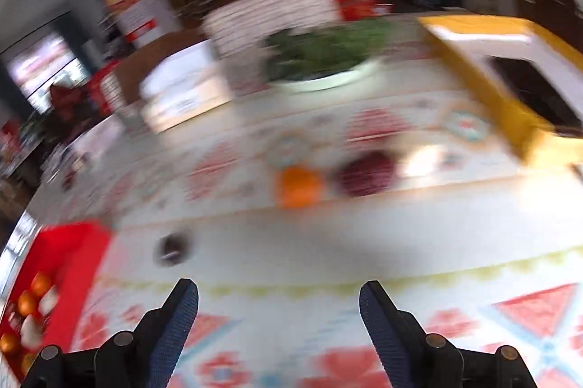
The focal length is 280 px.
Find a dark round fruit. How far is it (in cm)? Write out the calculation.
Pixel: (172, 247)
Endpoints: (170, 233), (174, 265)
Apparent size = √((174 − 170)² + (265 − 233)²) = 32 px
True size ≈ 2.7 cm
Distance = focal length × true size ÷ apparent size = 280 × 2.7 ÷ 32 = 23.6 cm
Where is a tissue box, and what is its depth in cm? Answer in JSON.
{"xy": [183, 93], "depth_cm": 38.7}
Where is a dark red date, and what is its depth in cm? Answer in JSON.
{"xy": [366, 171], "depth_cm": 21.3}
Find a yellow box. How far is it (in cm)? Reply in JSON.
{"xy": [503, 102], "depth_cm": 16.0}
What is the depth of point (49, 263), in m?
0.339
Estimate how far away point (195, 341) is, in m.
0.179
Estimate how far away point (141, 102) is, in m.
0.680
